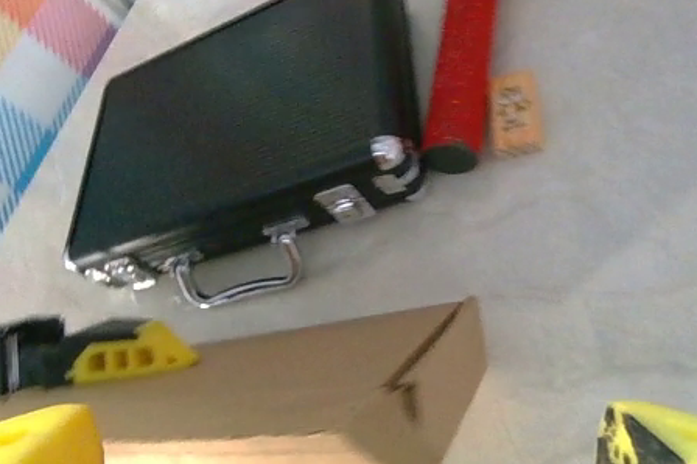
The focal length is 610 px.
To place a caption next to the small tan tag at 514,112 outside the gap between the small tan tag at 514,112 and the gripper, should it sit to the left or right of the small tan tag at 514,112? Right
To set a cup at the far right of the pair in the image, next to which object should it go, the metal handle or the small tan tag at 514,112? The small tan tag
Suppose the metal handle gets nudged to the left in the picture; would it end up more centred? No
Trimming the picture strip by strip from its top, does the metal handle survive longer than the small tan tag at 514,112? Yes
